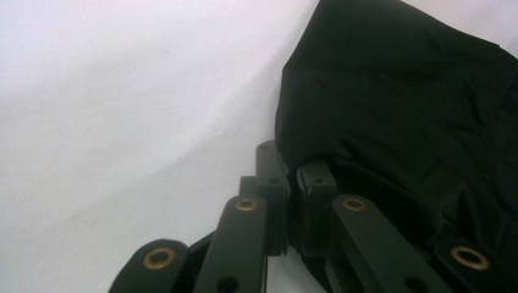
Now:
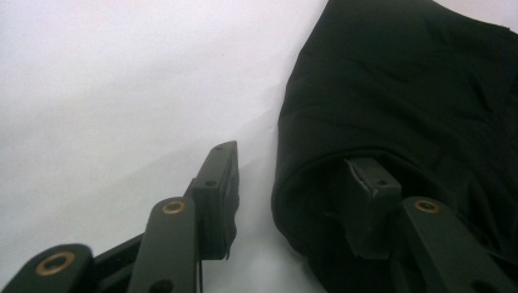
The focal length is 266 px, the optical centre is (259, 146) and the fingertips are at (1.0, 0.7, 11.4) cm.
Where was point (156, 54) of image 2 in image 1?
[90, 52]
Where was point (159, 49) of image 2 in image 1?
[93, 46]
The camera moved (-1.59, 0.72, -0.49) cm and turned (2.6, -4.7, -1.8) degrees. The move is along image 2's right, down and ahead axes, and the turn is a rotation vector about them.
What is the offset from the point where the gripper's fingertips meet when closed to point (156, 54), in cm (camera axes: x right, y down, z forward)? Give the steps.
In image 1: (90, 52)
Lens distortion: small
Without the rotation = (90, 52) rotated by (-2.6, 4.7, 1.8) degrees = (124, 65)
Disparity in x = 124 - 156 = -32 px
Pixels from centre = 124 - 259 = -135 px
Depth = (focal length * move right - pixels from centre * move ahead) / disparity = (266 * (-1.59) - (-135) * (-0.49)) / (-32) = (-422.94 - 66.15) / (-32) = -489.09 / (-32) = 15.3 cm
Right of the camera = (x - centre x) * depth / focal length = (156 - 259) * 15.3 / 266 = -5.9 cm
Down from the camera = (y - centre y) * depth / focal length = (54 - 146) * 15.3 / 266 = -5.3 cm
From the fingertips = (right, down, depth) - fingertips = (-5.9, -5.3, 15.3) - (1.0, 0.7, 11.4) = (-6.9, -6.0, 3.9) cm
If I closed now, would that point be between the fingertips? no
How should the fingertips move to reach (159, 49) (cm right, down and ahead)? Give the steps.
In image 1: (93, 46)
Lens distortion: small
Without the rotation = (93, 46) rotated by (-2.6, 4.7, 1.8) degrees = (127, 59)
Disparity in x = 127 - 159 = -32 px
Pixels from centre = 127 - 259 = -132 px
Depth = (focal length * move right - pixels from centre * move ahead) / disparity = (266 * (-1.59) - (-132) * (-0.49)) / (-32) = (-422.94 - 64.68) / (-32) = -487.62 / (-32) = 15.2 cm
Right of the camera = (x - centre x) * depth / focal length = (159 - 259) * 15.2 / 266 = -5.7 cm
Down from the camera = (y - centre y) * depth / focal length = (49 - 146) * 15.2 / 266 = -5.5 cm
From the fingertips = (right, down, depth) - fingertips = (-5.7, -5.5, 15.2) - (1.0, 0.7, 11.4) = (-6.7, -6.2, 3.8) cm
If I closed now, would that point be between the fingertips? no
